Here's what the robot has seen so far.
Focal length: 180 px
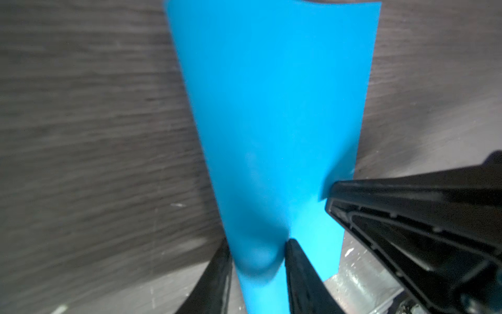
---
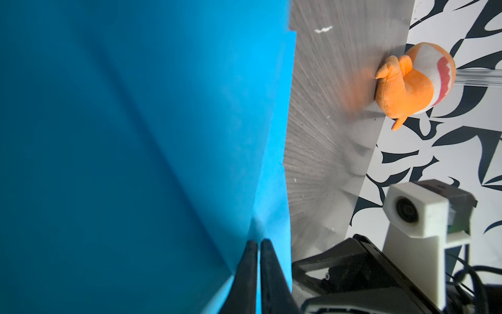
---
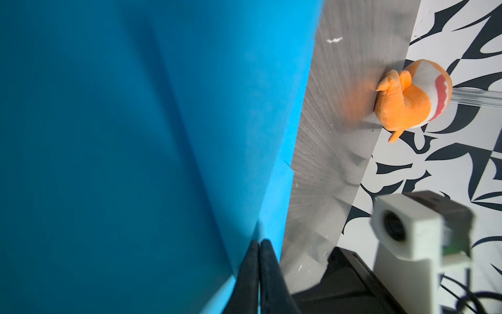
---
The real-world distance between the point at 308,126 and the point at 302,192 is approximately 5.5 centimeters.
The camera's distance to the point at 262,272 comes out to 7.1 centimeters.
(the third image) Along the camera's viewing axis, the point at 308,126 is 10.8 centimeters out.
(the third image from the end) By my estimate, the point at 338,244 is 14.0 centimeters from the camera.
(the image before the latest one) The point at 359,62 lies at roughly 17.5 centimeters from the camera.
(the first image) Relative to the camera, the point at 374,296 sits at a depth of 25.8 centimeters.
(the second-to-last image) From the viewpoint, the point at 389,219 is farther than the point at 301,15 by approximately 7.3 centimeters.
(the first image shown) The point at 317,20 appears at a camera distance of 6.5 centimeters.
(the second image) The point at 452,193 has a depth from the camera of 12.4 centimeters.
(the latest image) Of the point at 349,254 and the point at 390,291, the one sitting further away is the point at 349,254.
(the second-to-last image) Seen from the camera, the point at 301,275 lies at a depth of 15.6 centimeters.
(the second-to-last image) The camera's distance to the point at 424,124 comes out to 63.1 centimeters.
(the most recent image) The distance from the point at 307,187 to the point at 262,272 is 8.7 centimeters.
